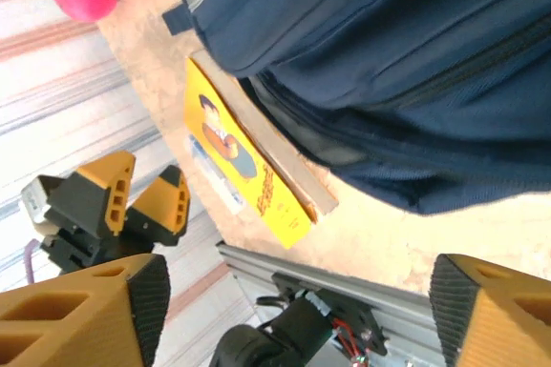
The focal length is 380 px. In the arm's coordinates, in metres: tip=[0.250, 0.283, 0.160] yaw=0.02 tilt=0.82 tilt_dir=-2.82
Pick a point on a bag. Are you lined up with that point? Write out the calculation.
Bag: at (405, 33)
Spot straight below the gripper: (531, 66)
Offset right in the image: about -0.038 m
Offset up in the image: about 0.021 m
Image right, in the arm's axes = (cos(yaw), sin(yaw)) = (cos(0.02), sin(0.02)) = (1.000, 0.020)
Image up, in the arm's axes = (-sin(yaw), cos(yaw)) = (-0.020, 1.000)
Move = offset right * image right + offset up * image up = -0.038 * (1.000, 0.020) + 0.021 * (-0.020, 1.000) = (-0.038, 0.020) m
New position = tip + move = (0.250, 0.283) + (-0.038, 0.020) = (0.212, 0.303) m
Length of the move = sqrt((-0.038)^2 + 0.020^2) = 0.043 m
Lined up (within 0.02 m)? 0.043 >= 0.02, so no
